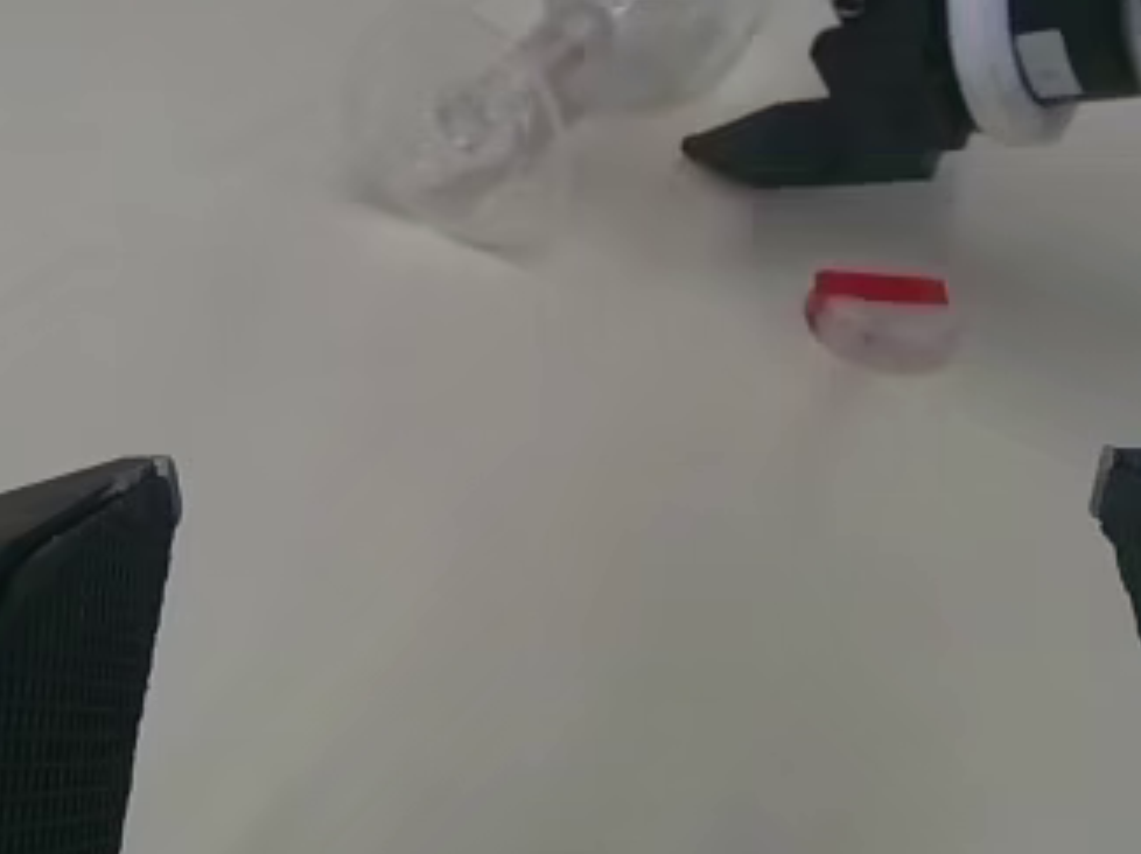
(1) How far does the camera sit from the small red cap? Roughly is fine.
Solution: 36 cm
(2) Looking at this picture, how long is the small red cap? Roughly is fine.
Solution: 4 cm
